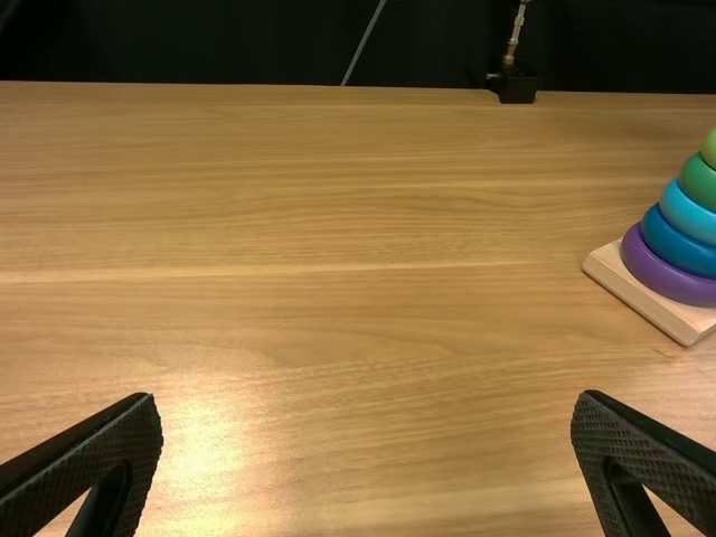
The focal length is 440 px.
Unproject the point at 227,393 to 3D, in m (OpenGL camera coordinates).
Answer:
(-0.072, -0.068, -0.235)

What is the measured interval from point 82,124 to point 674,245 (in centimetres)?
54.1

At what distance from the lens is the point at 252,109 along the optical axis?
0.51 metres

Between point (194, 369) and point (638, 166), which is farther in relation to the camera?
point (638, 166)

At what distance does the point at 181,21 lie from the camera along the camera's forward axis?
1.852 ft

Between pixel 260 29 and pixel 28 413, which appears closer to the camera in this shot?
pixel 28 413

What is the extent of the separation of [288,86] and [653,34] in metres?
0.57

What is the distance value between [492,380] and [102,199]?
0.33m

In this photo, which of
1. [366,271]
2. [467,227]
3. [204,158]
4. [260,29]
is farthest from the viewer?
[260,29]

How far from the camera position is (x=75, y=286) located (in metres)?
0.29

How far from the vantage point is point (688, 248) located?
259 millimetres

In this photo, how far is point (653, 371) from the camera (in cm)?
26.1

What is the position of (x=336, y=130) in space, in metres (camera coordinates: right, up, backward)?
(-0.028, 0.149, -0.480)

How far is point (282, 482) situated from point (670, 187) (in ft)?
0.93

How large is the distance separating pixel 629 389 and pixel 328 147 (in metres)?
0.34

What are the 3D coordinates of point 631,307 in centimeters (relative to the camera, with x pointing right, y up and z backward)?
(18.6, -2.8, -29.9)

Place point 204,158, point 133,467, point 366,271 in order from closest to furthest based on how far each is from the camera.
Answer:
1. point 133,467
2. point 366,271
3. point 204,158

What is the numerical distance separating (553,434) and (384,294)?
0.13 meters

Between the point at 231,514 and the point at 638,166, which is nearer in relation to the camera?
the point at 231,514

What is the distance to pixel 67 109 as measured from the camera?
0.48m

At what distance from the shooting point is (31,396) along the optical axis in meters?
0.23

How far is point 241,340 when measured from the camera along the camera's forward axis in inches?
10.33

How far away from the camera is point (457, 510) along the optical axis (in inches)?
7.76
